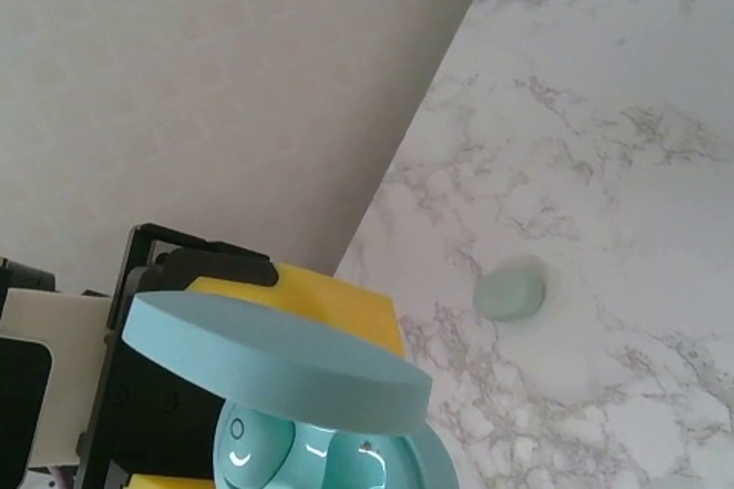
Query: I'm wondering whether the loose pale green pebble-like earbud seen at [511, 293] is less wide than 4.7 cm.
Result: no
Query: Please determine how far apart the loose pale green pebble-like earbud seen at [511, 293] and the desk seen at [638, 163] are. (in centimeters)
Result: ~13.6 cm
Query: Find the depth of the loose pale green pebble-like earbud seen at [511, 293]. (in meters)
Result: ~0.502 m
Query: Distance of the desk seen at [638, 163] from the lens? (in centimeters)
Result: ~45.1 cm
